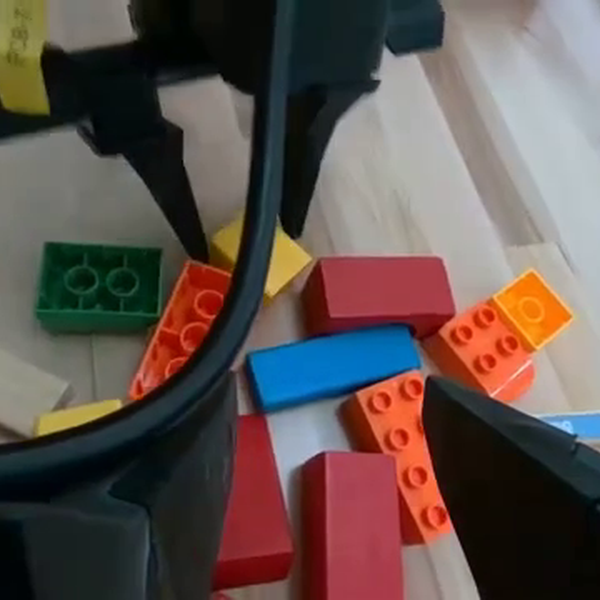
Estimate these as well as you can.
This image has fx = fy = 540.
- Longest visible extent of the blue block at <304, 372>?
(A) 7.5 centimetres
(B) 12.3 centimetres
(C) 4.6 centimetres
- A
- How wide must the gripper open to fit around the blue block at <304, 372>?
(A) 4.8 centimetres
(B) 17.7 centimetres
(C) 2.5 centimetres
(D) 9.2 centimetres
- C
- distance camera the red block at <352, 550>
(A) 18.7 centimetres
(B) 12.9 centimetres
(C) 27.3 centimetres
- A
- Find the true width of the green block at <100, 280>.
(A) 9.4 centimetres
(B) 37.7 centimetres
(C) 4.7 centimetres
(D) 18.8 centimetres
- C
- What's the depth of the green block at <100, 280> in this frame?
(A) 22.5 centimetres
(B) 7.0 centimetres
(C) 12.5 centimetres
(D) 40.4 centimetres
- A
